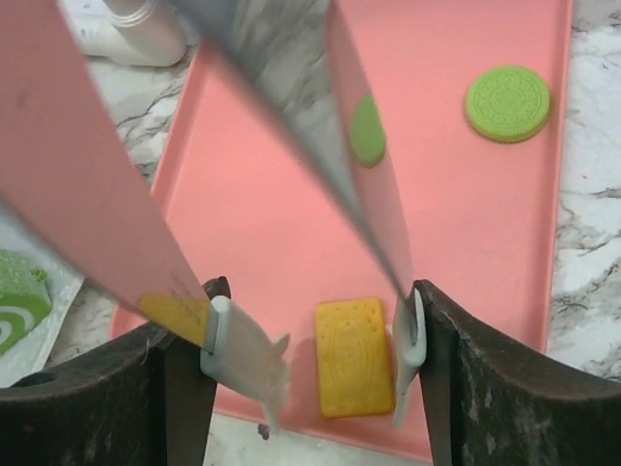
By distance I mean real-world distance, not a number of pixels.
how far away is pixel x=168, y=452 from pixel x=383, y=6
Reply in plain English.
Approximately 28.2 cm.
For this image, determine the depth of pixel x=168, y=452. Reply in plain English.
It's about 9.3 cm away.
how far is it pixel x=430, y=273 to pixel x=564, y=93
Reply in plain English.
Looks like 12.0 cm.
